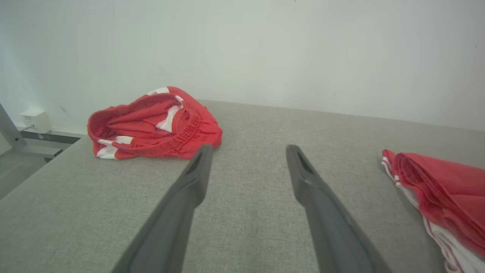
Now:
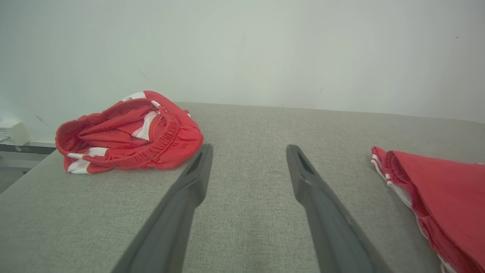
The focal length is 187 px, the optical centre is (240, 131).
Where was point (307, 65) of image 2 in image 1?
[322, 68]
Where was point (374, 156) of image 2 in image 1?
[384, 158]
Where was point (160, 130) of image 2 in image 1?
[182, 123]
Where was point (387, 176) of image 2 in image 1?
[396, 177]
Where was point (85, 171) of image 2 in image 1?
[112, 157]
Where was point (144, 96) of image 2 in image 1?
[168, 91]
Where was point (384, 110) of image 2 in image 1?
[397, 116]
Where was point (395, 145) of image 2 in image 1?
[405, 149]
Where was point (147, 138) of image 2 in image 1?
[169, 129]
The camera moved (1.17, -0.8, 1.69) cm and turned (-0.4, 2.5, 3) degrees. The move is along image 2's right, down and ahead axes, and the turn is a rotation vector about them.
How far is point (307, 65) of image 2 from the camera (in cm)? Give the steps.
Same point in image 1: (322, 68)
Lens distortion: small
Corrected for the turn = (322, 68) rotated by (0.4, -2.5, -3) degrees = (309, 64)
Shift in x = 309 - 307 = 2 px, too small to triangulate
Depth ≈ 56.5 cm
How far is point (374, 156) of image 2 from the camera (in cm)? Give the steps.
Same point in image 1: (384, 158)
Lens distortion: small
Corrected for the turn = (384, 158) rotated by (0.4, -2.5, -3) degrees = (372, 149)
Shift in y = 149 - 156 = -7 px, too small to triangulate
Depth ≈ 25.8 cm
